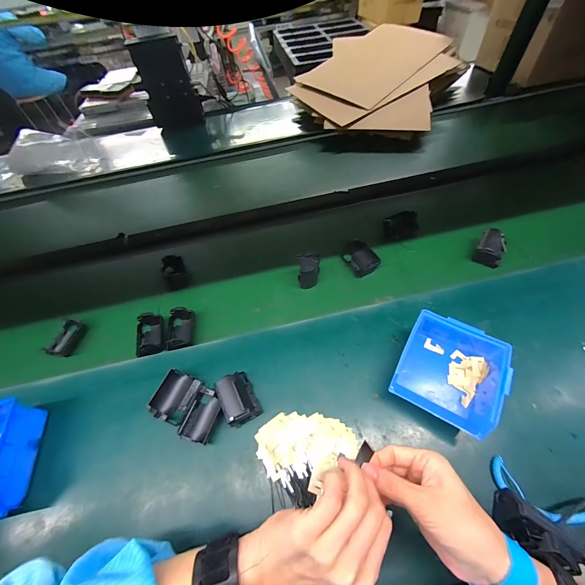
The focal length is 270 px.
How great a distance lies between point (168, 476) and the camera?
38.1 cm

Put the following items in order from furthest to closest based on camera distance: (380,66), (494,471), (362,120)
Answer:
(380,66)
(362,120)
(494,471)

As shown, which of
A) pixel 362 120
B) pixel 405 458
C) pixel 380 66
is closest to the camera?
pixel 405 458

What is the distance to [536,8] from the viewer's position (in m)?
0.732

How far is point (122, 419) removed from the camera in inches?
16.74

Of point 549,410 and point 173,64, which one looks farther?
point 173,64

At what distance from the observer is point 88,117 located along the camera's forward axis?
1101 millimetres

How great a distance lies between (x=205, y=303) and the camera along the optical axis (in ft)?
1.897

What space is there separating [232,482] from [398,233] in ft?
1.808

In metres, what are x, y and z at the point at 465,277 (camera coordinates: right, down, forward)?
(0.329, -0.028, 0.518)

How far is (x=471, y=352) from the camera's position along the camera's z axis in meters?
0.425

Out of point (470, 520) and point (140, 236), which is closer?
point (470, 520)

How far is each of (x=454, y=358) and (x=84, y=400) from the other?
593 millimetres

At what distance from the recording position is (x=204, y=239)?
2.454ft

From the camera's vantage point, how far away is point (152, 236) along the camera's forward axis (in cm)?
69.0

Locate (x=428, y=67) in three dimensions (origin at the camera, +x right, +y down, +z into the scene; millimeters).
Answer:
(449, -745, 897)

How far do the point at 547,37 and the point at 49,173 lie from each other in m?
1.620

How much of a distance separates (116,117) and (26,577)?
1455 millimetres

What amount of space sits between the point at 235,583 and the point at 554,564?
0.262 metres

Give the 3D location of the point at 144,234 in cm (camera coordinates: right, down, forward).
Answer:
(-37.4, -14.6, 68.4)

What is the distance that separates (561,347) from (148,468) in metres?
0.647

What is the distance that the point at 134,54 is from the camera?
83.5 centimetres

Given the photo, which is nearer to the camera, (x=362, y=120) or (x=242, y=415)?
(x=242, y=415)
